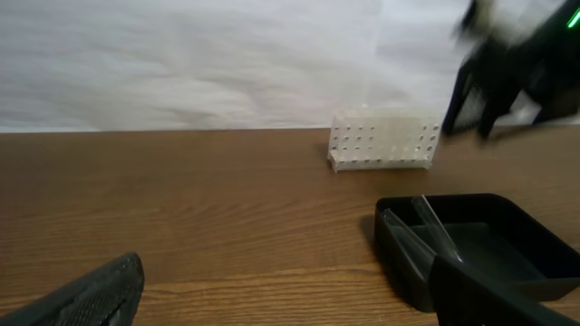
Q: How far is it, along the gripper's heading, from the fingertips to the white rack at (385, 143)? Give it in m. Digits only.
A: 0.392
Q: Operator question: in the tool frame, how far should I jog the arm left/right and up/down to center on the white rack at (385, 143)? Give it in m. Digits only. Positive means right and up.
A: (0.145, -0.115)
